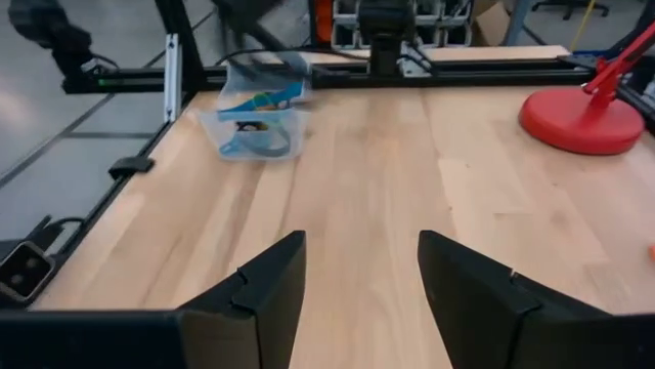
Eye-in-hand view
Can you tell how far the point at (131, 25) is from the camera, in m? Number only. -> 3.607
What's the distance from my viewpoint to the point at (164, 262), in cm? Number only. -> 34.5
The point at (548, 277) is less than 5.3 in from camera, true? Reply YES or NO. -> NO
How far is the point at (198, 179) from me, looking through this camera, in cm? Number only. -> 44.2
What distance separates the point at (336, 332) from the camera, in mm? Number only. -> 281
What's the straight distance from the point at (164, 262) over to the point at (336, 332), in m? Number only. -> 0.195
